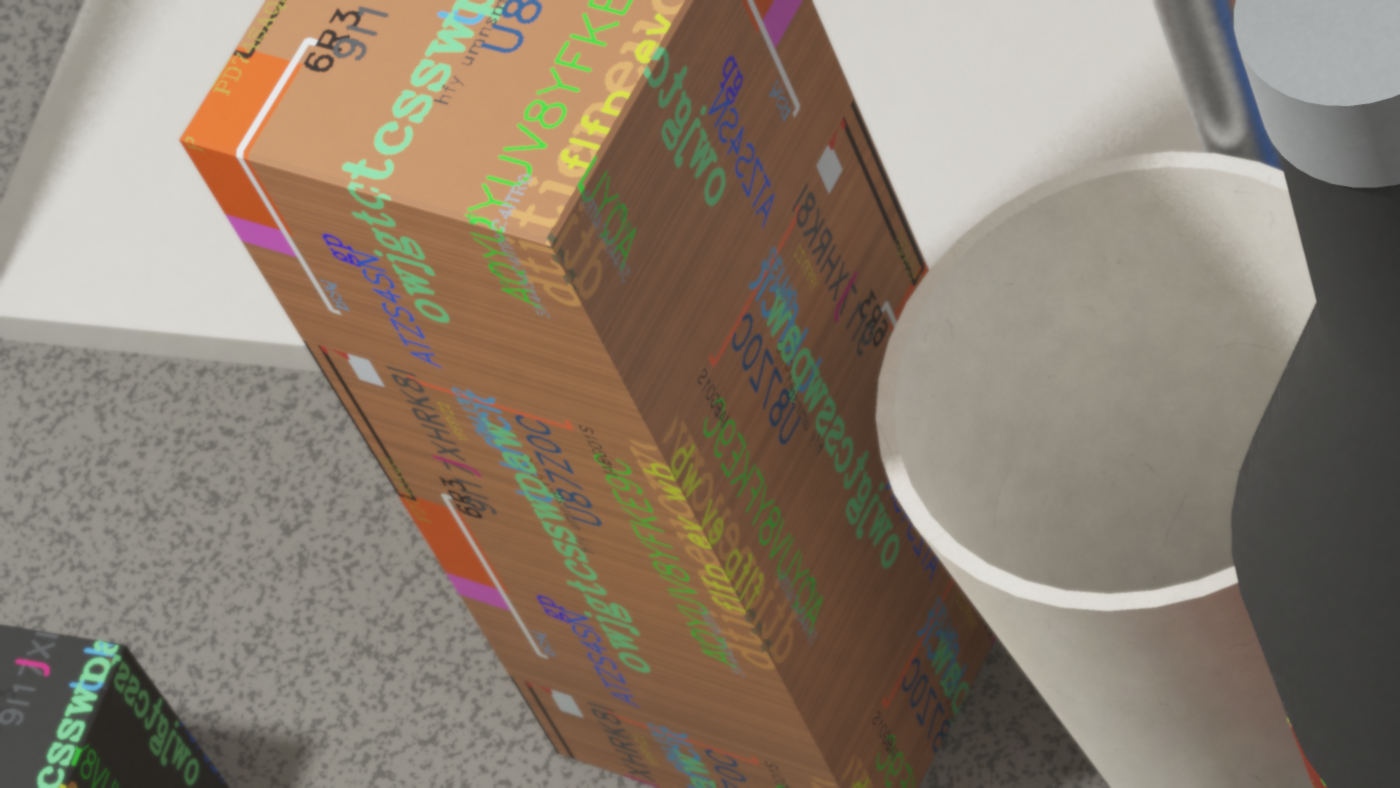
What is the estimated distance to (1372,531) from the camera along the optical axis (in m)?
0.681

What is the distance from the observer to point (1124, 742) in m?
0.864

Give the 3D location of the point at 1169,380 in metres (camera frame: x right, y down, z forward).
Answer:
(0.081, -0.002, 0.893)

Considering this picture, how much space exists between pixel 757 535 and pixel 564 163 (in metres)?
0.100

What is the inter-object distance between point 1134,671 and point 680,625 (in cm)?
8.5

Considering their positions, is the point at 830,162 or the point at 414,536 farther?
the point at 414,536

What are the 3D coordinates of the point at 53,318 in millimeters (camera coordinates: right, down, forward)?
(-129, -15, 1038)

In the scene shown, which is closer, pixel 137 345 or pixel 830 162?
pixel 830 162

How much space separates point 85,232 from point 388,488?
93mm

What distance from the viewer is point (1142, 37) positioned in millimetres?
1000

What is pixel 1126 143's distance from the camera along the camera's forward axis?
38.85 inches

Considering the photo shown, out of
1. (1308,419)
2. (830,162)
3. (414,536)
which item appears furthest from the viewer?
(414,536)

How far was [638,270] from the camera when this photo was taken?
794mm

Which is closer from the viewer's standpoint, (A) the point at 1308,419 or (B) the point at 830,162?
(A) the point at 1308,419

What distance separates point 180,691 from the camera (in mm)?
991

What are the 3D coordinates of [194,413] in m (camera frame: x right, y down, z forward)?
(-0.100, 0.004, 1.026)

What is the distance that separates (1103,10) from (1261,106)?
0.380 m

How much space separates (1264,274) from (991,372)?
0.048m

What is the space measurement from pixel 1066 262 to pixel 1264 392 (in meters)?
0.049

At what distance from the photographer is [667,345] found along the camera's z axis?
0.809 metres

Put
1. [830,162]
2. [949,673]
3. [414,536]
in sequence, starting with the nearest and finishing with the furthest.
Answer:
[830,162] < [949,673] < [414,536]

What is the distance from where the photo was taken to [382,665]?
981 millimetres

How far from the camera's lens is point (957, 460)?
86.6cm
